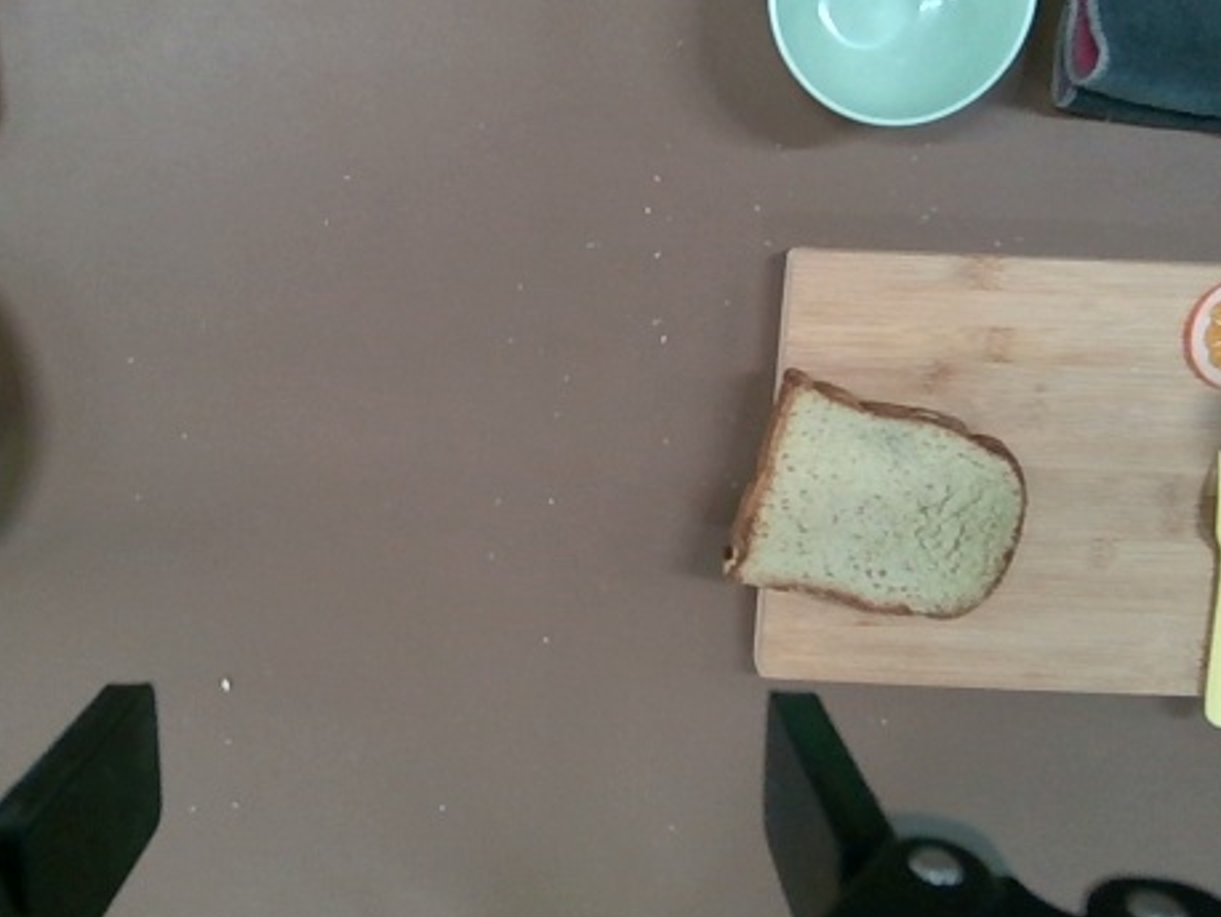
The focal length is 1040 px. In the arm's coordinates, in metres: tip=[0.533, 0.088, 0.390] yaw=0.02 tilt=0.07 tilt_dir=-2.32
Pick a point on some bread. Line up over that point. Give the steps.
Bread: pixel (881, 507)
Going straight down, the gripper lands at: (548, 329)
Gap right in the image ~ 0.172 m
Gap up in the image ~ -0.090 m
Image right, in the arm's axes = (cos(yaw), sin(yaw)) = (cos(0.02), sin(0.02)) = (1.000, 0.020)
Image up, in the arm's axes = (-sin(yaw), cos(yaw)) = (-0.020, 1.000)
Move = gap right * image right + gap up * image up = 0.172 * (1.000, 0.020) + (-0.090) * (-0.020, 1.000) = (0.174, -0.087) m
New position = tip + move = (0.533, 0.088) + (0.174, -0.087) = (0.707, 0.001) m
Length of the move = sqrt(0.174**2 + (-0.087)**2) = 0.195 m
Already lined up (within 0.02 m)? 0.195 >= 0.02, so no
